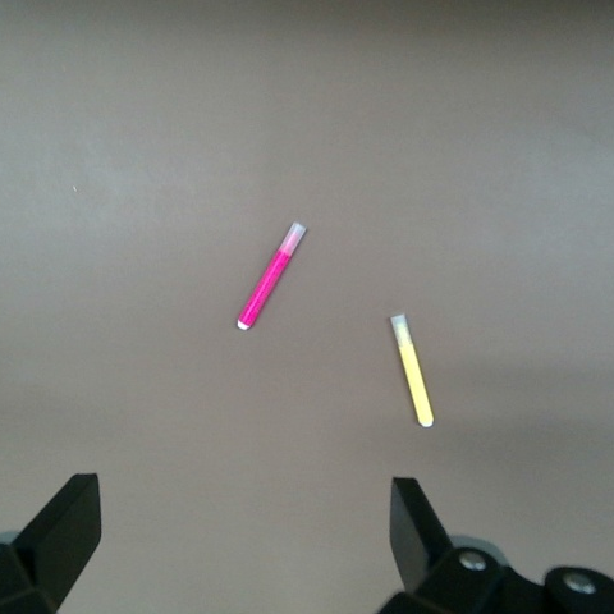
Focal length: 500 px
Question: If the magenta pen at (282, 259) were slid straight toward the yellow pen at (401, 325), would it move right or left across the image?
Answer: Right.

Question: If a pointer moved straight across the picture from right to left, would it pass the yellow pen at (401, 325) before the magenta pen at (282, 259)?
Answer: Yes.

